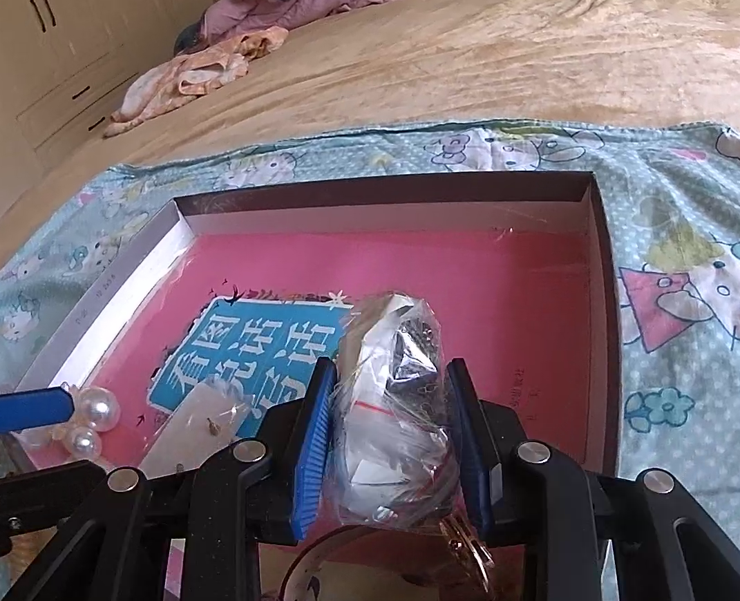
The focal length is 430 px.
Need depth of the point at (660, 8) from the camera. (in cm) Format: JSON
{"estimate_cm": 50.3}

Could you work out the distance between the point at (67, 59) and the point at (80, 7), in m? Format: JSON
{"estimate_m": 0.316}

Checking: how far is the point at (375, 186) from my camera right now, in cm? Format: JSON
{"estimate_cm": 23.9}

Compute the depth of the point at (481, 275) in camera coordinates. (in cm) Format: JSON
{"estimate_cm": 20.6}

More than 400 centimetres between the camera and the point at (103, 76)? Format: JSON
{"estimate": false}

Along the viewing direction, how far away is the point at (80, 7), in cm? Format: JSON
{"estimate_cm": 145.3}

